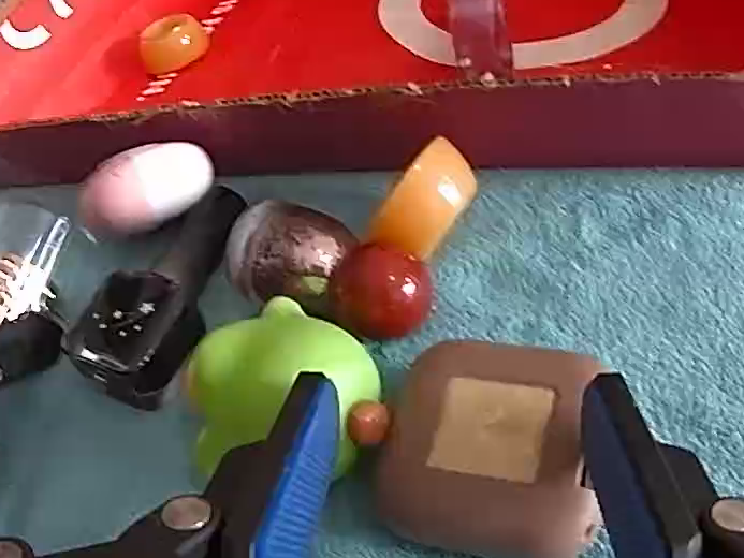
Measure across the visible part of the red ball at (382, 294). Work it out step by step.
Actual size: about 2.7 cm
Endpoints: (332, 278), (430, 311)
Size in pixels = sqrt((430 - 332)^2 + (311 - 278)^2) = 103 px
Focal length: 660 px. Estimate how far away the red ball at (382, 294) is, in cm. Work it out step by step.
Distance from the camera = focal length * actual size / size in pixels = 660 * 2.7 / 103 = 17.3 cm
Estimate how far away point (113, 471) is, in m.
0.152
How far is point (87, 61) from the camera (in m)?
0.301
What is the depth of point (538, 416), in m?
0.130
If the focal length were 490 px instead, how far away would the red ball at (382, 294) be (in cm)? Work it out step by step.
Distance from the camera = focal length * actual size / size in pixels = 490 * 2.7 / 103 = 12.8 cm
